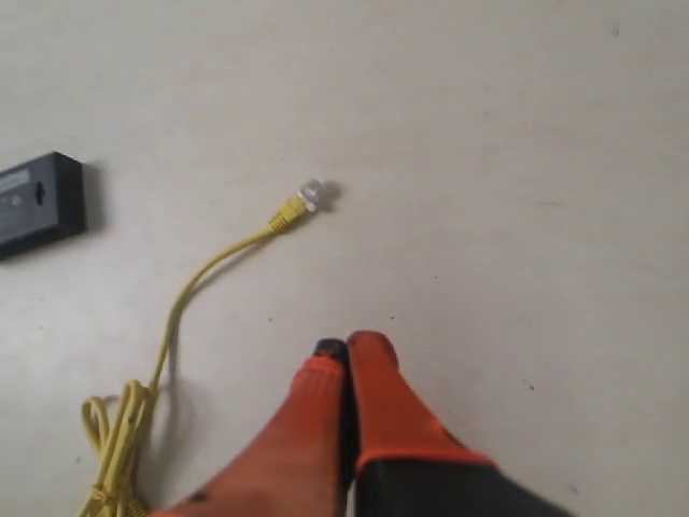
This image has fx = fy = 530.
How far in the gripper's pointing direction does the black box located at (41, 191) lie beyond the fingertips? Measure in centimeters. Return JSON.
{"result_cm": 23.7}
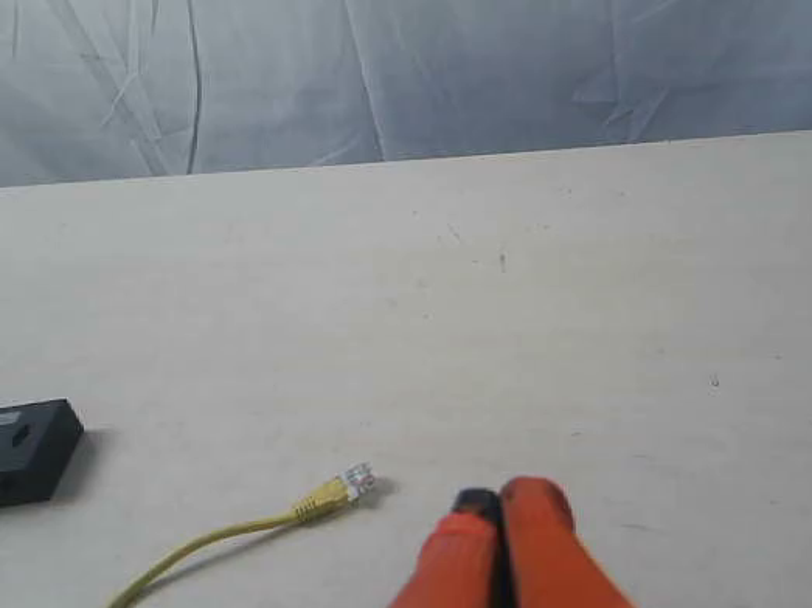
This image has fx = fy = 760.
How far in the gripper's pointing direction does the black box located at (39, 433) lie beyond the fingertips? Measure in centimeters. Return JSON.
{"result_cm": 25.2}
